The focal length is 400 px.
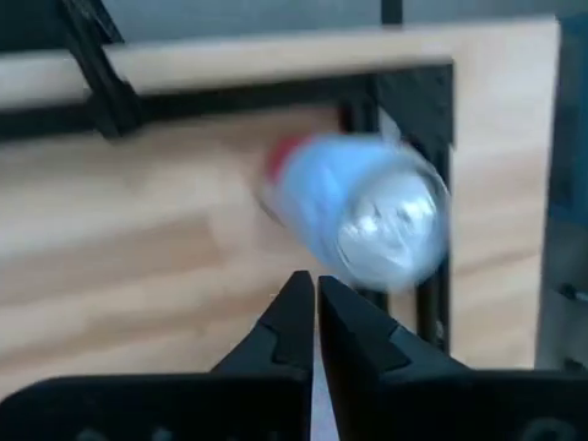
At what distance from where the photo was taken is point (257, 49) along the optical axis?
0.245 meters

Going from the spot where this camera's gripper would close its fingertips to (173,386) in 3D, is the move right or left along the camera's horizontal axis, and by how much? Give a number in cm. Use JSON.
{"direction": "left", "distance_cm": 1.9}

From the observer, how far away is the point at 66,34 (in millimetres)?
181

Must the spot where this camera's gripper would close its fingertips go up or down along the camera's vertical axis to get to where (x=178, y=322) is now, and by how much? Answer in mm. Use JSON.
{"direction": "down", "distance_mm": 53}

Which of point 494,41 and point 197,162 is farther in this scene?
point 494,41

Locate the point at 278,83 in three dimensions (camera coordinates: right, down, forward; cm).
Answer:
(-0.9, -8.2, 23.7)

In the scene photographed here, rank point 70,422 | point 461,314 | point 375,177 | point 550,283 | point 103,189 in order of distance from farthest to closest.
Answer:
point 550,283, point 461,314, point 103,189, point 375,177, point 70,422

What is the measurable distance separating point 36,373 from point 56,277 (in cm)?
6.8

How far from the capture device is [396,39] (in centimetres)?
27.0

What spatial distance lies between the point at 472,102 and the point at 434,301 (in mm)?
158

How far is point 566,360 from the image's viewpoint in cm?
152.2

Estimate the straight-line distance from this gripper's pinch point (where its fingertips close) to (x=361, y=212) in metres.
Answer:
0.058

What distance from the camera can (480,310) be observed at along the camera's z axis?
1.187 ft

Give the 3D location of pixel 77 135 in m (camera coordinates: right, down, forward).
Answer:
(-0.124, -0.049, 0.224)

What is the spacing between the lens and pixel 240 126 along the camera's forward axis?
9.99 inches

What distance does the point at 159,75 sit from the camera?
232 mm

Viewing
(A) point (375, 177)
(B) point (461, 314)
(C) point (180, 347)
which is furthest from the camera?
(B) point (461, 314)

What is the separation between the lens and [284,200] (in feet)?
0.672

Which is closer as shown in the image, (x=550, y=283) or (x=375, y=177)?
(x=375, y=177)

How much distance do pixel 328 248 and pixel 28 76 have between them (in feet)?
0.613

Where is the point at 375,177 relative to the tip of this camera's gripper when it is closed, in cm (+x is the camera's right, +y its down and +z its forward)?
(2.4, -3.6, 5.0)

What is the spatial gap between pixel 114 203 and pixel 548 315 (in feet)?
5.267

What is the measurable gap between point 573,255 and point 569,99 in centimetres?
53.6

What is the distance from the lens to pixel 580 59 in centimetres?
118.4

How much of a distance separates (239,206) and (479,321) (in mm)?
250

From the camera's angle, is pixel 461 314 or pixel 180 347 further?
pixel 461 314

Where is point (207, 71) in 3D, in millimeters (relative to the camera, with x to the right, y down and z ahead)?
(-53, -90, 239)
